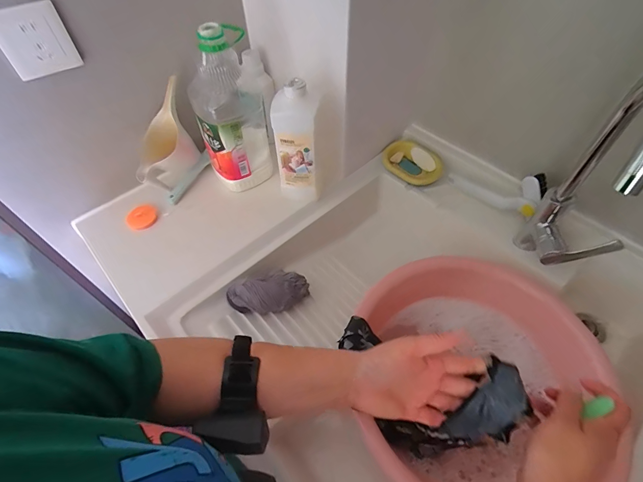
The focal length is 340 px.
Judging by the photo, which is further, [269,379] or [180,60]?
[180,60]

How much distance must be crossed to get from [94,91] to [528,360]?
2.841ft

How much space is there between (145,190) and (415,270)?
566mm

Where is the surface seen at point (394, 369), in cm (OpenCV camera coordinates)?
(7.8, 13.8, 36.6)

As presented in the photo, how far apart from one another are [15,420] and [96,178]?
668mm

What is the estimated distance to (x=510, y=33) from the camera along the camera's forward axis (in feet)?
1.954

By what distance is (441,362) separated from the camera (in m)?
0.388

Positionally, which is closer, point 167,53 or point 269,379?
point 269,379

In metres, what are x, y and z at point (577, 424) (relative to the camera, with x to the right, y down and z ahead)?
(0.251, 0.179, 0.333)

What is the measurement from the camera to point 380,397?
0.375m

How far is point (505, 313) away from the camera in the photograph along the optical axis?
61.0 centimetres

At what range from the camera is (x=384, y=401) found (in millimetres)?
377

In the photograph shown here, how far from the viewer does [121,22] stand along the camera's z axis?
0.571m

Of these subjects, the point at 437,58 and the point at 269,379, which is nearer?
the point at 269,379

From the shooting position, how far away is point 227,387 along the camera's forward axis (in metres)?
0.347

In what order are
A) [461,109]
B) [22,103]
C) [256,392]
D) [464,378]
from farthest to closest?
1. [461,109]
2. [22,103]
3. [464,378]
4. [256,392]

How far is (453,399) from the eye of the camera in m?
0.387

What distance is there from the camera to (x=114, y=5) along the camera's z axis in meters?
0.506

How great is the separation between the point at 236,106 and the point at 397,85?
31.3 centimetres

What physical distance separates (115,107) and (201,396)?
548 millimetres

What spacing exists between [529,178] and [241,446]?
625 mm

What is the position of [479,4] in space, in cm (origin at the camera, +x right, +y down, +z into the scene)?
(26.5, -39.6, 57.2)

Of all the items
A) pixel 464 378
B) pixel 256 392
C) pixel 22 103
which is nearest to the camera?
pixel 256 392
